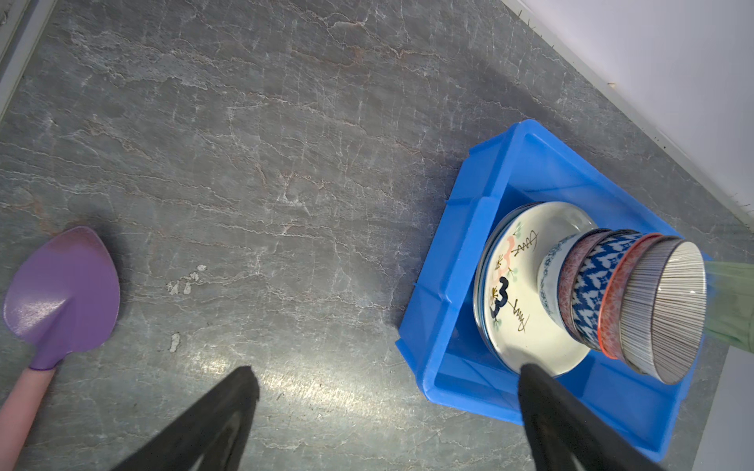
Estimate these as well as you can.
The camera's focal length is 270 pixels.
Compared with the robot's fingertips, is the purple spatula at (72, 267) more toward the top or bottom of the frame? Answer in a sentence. The purple spatula at (72, 267) is nearer the top of the frame than the robot's fingertips.
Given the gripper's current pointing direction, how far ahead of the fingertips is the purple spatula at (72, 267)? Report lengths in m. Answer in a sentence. The remaining forward travel before the fingers are even with the purple spatula at (72, 267) is 0.121 meters.
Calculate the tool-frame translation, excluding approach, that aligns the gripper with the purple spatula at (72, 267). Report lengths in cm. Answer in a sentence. In the gripper frame, pointing the fingers straight at the purple spatula at (72, 267) calls for a shift of 24.8 centimeters to the left and 3.3 centimeters down.
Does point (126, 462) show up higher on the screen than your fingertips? No.
